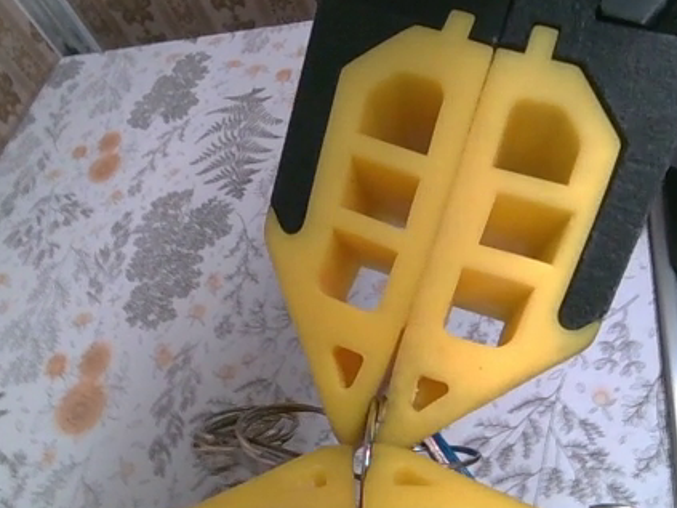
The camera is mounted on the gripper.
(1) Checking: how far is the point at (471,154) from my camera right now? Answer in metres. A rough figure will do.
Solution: 0.09m
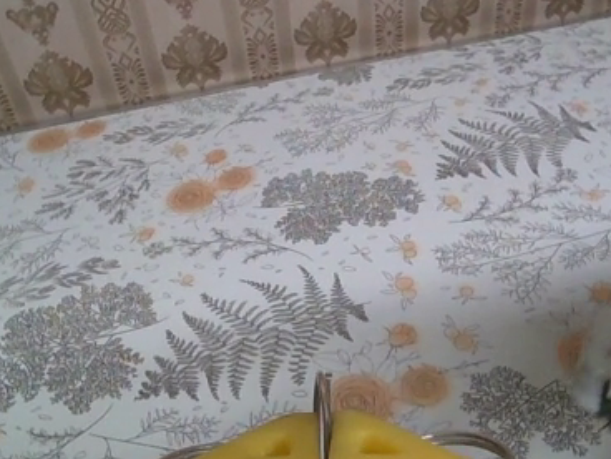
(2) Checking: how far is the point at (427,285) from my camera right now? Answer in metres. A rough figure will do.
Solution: 0.45m
